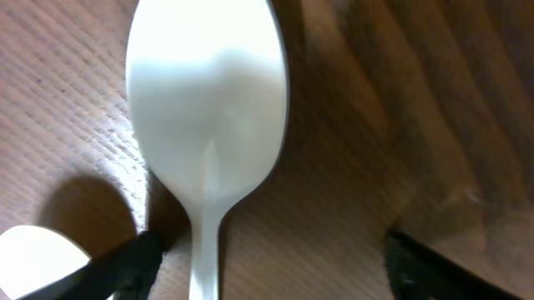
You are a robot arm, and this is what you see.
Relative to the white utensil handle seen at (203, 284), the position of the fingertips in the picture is higher.
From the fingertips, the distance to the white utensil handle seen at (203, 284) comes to 0.032 m.
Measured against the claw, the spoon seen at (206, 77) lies left.
